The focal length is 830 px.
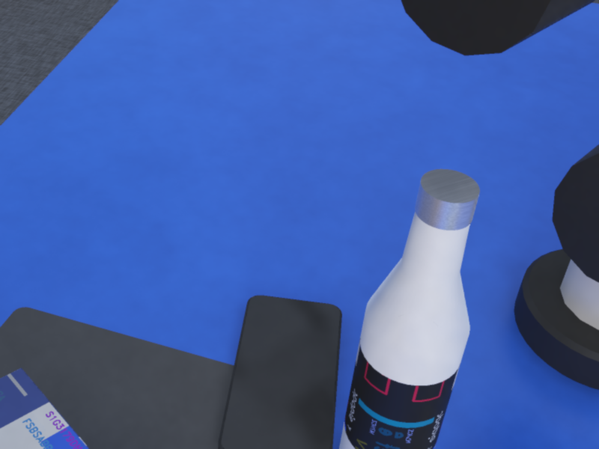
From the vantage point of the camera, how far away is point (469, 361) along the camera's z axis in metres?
0.642

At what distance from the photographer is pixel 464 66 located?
105.1 cm

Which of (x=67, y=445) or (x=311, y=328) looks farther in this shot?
(x=311, y=328)

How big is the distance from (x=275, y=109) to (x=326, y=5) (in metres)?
0.309

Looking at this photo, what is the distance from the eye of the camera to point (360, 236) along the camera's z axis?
29.67 inches

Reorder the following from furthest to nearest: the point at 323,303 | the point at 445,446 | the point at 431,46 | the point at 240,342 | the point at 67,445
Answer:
1. the point at 431,46
2. the point at 323,303
3. the point at 240,342
4. the point at 445,446
5. the point at 67,445

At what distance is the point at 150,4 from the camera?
1113 mm

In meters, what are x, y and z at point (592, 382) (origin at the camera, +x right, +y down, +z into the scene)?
(0.220, 0.119, 0.623)

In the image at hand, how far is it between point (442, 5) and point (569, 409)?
316 millimetres

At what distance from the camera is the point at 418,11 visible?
0.499 metres

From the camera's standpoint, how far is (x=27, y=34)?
8.722 ft

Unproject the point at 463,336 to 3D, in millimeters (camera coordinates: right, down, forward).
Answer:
(91, 62, 460)

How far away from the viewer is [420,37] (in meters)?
1.107

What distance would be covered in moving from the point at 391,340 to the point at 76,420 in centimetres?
24.1

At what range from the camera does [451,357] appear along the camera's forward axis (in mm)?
457

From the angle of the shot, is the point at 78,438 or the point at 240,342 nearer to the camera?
the point at 78,438

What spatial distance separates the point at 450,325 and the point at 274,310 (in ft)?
0.756
